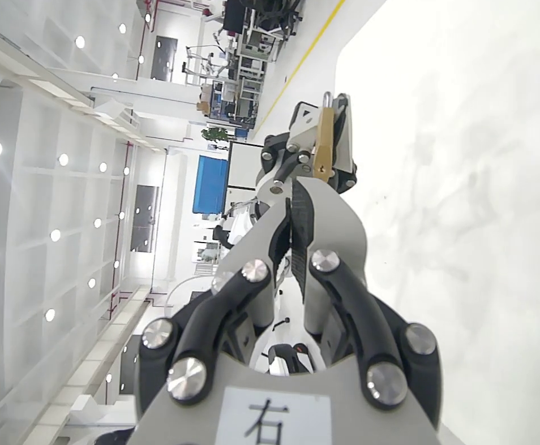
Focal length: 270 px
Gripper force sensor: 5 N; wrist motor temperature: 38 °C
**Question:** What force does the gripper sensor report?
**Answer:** The gripper force sensor reports 5 N.

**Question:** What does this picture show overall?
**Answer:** A sideways view from a robot's wrist shows its grey and black gripper over a white surface, with another gripper near a brass-coloured object and a bright, industrial-looking room behind.

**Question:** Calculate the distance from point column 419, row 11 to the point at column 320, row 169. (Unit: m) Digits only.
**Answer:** 0.36

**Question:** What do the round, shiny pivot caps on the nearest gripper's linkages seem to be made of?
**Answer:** They seem to be made of metal.

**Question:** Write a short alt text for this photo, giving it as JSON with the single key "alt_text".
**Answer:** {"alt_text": "Robot gripper above a white surface, facing a second gripper and a gold-coloured object in a bright workspace"}

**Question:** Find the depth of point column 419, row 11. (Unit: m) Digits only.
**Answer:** 0.35

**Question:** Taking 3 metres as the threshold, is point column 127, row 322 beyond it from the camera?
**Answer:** Yes

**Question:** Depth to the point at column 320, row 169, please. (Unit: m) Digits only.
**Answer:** 0.20

